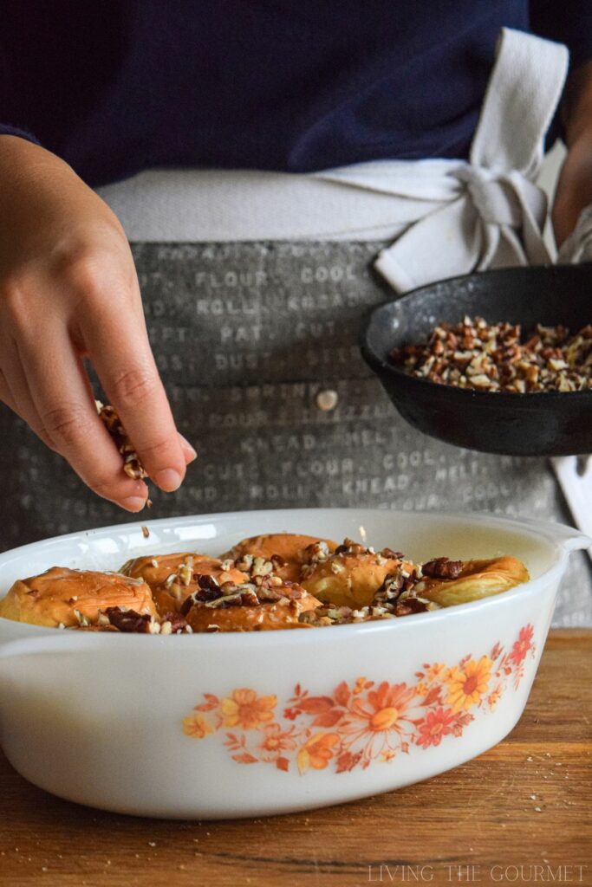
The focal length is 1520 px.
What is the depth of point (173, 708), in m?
0.658
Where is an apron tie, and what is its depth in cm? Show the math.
Location: (491, 176)
Opposite edges: (430, 282), (554, 42)
Apparent size = sqrt((554 - 430)**2 + (282 - 42)**2) = 270 px
Actual size ~ 18.9 cm
Depth = focal length * actual size / apparent size = 1520 * 18.9 / 270 = 106.4 cm
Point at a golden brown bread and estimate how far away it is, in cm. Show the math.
Location: (255, 612)
Opposite edges: (187, 621), (319, 603)
Apparent size = sqrt((319 - 187)**2 + (621 - 603)**2) = 133 px
Actual size ~ 6.2 cm
Depth = focal length * actual size / apparent size = 1520 * 6.2 / 133 = 70.9 cm
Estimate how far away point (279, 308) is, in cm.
104.5
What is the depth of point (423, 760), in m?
0.696
